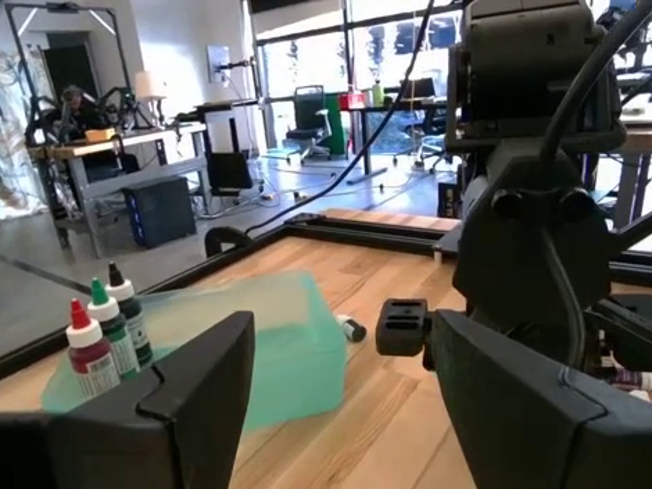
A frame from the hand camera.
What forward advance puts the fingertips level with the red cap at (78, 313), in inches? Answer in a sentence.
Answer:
The remaining forward travel before the fingers are even with the red cap at (78, 313) is 9.8 in.
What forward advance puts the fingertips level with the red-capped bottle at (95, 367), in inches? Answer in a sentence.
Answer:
The remaining forward travel before the fingers are even with the red-capped bottle at (95, 367) is 9.4 in.
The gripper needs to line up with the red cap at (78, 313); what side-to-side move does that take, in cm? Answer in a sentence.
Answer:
Lining my fingers up with the red cap at (78, 313) takes a sideways move of 20.8 cm left.
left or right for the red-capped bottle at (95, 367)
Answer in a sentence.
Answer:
Relative to the end effector, the red-capped bottle at (95, 367) falls on the left.
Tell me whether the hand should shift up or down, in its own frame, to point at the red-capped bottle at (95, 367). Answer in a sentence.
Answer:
For pointing at the red-capped bottle at (95, 367), the required vertical shift in the gripper frame is down.
